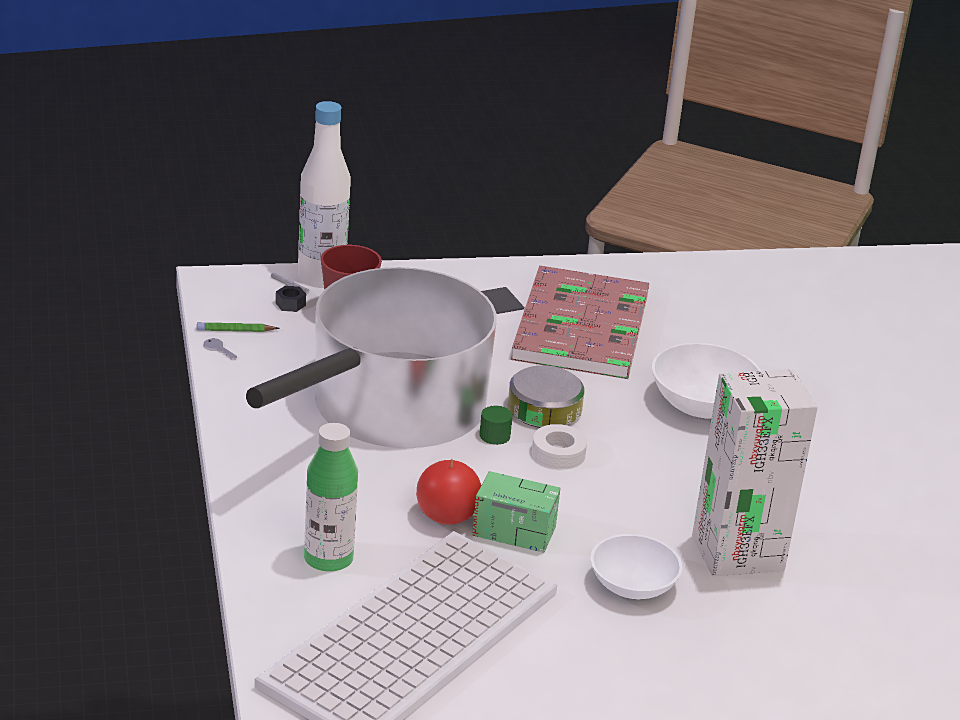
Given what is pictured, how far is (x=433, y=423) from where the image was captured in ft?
7.08

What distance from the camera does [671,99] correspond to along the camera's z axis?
148.12 inches

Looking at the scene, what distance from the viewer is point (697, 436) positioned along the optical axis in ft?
7.32

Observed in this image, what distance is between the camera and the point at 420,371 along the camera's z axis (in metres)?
2.11

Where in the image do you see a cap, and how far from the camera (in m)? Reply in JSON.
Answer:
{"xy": [496, 425], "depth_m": 2.174}

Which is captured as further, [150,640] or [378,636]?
[150,640]

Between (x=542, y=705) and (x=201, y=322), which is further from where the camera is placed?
(x=201, y=322)

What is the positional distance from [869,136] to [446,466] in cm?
183.7

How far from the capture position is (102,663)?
10.239 ft

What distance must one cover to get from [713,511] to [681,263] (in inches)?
24.92

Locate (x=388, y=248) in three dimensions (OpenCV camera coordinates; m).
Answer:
(-0.199, -0.243, 4.325)

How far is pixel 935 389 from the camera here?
7.730 ft

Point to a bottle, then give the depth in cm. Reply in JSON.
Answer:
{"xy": [331, 501], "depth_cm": 193.0}

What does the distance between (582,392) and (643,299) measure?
26.0cm

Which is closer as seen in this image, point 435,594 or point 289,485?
point 435,594

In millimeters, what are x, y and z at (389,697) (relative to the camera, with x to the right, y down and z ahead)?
(-82, 306, 1802)

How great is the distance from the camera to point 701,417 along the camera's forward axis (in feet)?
7.39

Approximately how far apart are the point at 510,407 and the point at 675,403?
18.6cm

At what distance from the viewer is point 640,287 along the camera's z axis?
97.38 inches
